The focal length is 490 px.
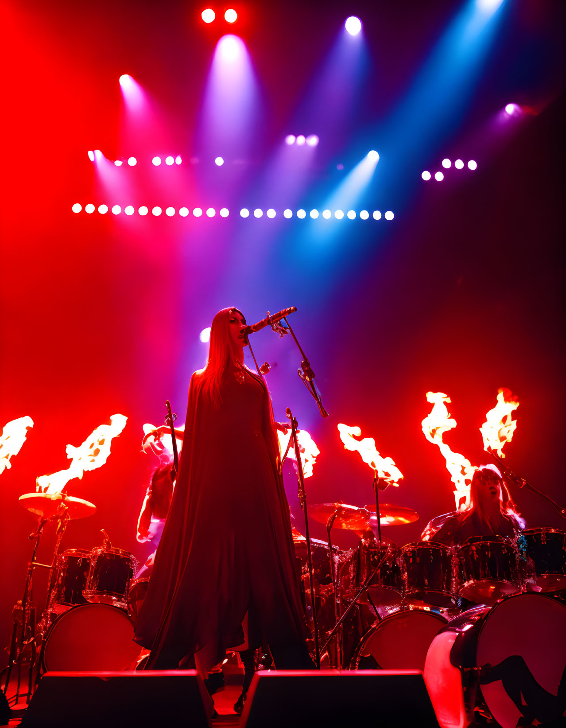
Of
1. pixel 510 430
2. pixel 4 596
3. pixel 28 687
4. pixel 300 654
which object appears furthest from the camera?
pixel 510 430

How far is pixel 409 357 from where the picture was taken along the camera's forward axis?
7.76 meters

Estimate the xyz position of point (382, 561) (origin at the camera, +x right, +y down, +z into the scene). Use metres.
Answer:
(0.84, 1.67, 4.13)

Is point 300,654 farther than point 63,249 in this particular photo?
No

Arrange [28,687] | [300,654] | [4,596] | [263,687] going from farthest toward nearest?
1. [4,596]
2. [28,687]
3. [300,654]
4. [263,687]

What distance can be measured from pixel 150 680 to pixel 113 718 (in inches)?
5.9

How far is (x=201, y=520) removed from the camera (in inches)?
110

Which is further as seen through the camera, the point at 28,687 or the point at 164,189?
the point at 164,189

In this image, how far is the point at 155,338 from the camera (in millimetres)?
7426

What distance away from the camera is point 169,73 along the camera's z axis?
283 inches

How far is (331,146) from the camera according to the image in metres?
7.93

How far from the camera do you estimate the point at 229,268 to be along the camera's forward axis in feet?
25.6

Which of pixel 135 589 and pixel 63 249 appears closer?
pixel 135 589

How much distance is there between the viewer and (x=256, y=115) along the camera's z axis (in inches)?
304

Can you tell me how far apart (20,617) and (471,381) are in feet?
21.9

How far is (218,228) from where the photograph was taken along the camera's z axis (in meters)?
7.85

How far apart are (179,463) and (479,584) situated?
113 inches

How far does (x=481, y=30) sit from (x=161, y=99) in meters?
4.78

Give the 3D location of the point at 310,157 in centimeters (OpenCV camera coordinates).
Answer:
(44, -334, 794)

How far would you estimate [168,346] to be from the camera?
7414mm

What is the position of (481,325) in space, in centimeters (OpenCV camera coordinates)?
(321, -62, 792)

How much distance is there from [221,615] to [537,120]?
29.5 feet

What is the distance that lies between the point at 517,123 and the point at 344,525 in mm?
7134
